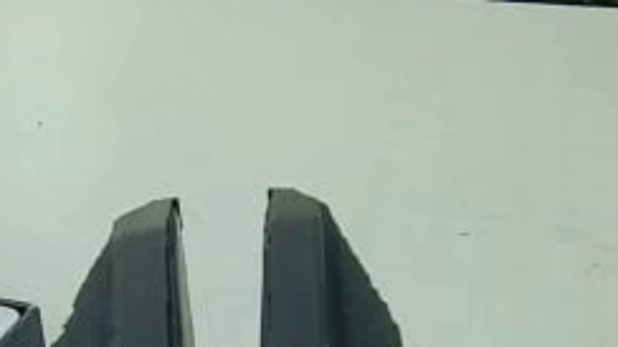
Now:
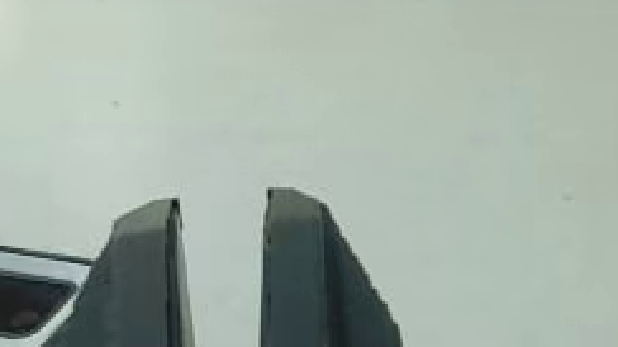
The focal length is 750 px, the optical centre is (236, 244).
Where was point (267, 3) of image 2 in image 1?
[194, 16]
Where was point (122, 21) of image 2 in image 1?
[48, 29]
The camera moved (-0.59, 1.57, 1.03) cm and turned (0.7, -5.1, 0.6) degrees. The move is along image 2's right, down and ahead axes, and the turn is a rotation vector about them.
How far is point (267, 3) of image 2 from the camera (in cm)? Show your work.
Same point in image 1: (194, 16)
Lens distortion: small
With the camera's turn undone = (194, 16) rotated by (-0.7, 5.1, -0.6) degrees = (259, 26)
Disparity in y = 26 - 3 = 23 px
Pixels from centre = 26 - 244 = -218 px
Depth = (focal length * move down - pixels from centre * move ahead) / disparity = (750 * 1.57 - (-218) * 1.03) / 23 = (1177.5 - (-224.54)) / 23 = 1402.04 / 23 = 61.0 cm
